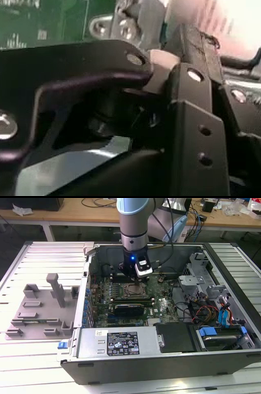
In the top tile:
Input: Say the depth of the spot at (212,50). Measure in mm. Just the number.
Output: 150
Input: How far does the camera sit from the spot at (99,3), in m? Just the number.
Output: 0.172
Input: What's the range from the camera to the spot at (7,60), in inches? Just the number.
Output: 3.5
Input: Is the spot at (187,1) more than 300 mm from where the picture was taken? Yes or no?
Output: No.
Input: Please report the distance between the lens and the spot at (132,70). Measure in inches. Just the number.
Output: 4.2
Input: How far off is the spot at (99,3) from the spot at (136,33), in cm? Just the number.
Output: 2.1
